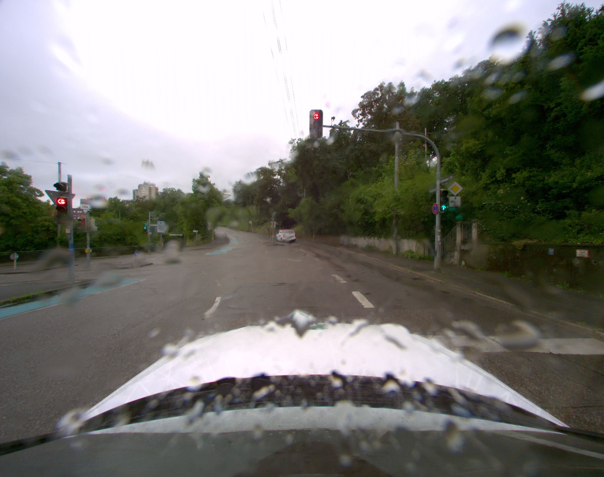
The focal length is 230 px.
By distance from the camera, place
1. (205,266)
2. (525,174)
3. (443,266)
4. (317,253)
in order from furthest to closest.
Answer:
(317,253) → (205,266) → (443,266) → (525,174)

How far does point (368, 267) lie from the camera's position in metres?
11.2

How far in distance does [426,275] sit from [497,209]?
11.6 feet

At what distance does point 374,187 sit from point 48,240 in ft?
105

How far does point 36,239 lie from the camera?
21.9m

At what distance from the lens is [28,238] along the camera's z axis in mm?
21614

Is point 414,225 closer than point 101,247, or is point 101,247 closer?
point 414,225

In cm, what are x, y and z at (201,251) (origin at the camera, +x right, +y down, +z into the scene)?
(-1101, 149, 2384)

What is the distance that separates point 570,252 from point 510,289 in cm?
179

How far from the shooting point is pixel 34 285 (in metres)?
8.46

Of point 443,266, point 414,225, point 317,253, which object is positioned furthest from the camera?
point 317,253

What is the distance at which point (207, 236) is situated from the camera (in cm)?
3819

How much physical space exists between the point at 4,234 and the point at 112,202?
184 feet

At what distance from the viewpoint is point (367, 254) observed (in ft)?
53.2

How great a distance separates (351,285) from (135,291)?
6.80 m

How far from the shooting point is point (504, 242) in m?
8.00

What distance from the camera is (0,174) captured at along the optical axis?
69.4 ft

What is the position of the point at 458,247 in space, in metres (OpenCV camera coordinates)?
(6.94, 0.47, 10.27)

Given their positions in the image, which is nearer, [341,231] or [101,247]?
[101,247]

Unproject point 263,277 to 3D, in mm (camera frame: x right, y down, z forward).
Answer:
(-1650, 1530, 8789)

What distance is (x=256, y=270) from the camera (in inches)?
407

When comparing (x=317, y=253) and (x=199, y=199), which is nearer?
(x=317, y=253)

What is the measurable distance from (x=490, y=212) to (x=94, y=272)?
754 inches
